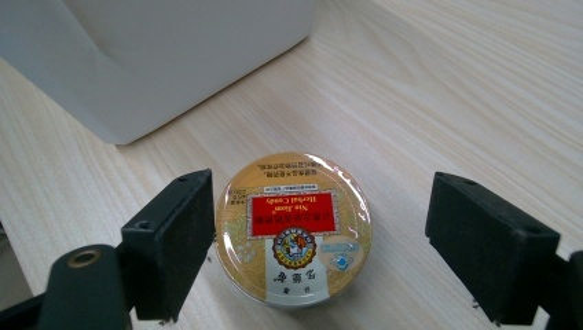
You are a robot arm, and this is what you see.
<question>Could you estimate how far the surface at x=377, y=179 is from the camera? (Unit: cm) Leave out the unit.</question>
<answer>16.7</answer>
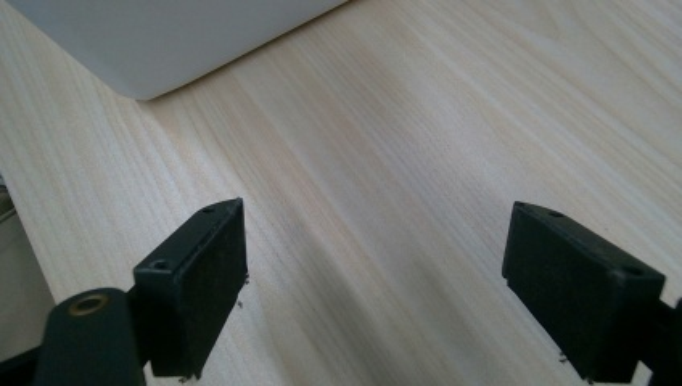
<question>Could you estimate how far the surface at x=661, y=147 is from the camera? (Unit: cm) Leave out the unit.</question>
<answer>14.3</answer>
